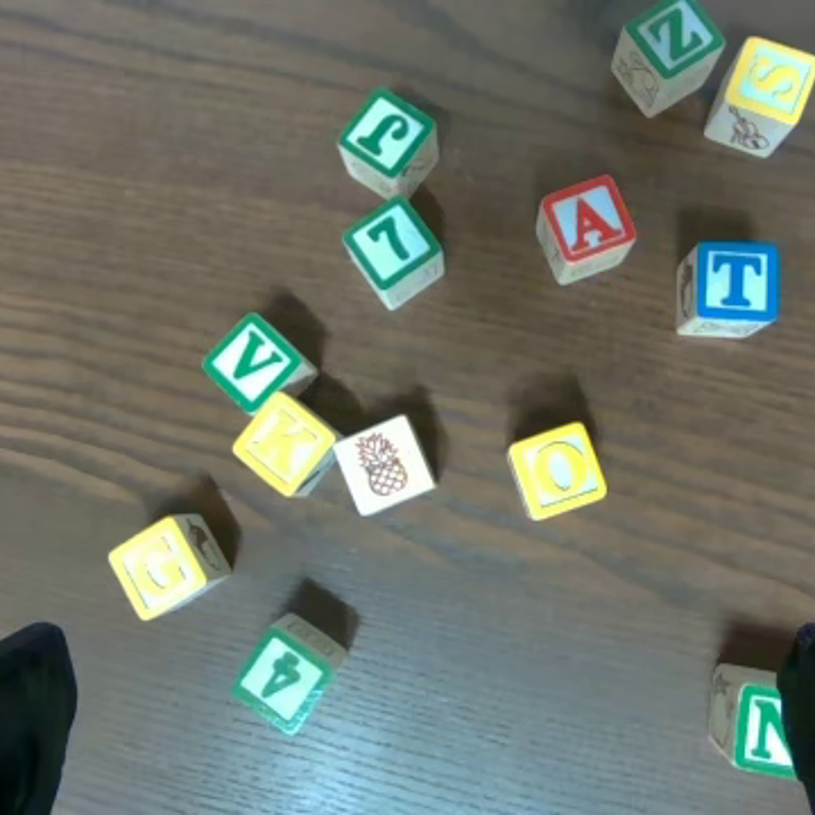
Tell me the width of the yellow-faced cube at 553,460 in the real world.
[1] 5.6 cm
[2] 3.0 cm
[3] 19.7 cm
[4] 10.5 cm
2
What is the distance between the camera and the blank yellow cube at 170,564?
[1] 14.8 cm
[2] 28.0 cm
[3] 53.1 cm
2
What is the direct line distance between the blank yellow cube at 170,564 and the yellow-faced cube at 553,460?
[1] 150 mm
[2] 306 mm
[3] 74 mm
1
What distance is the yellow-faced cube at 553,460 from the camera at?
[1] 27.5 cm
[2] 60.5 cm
1
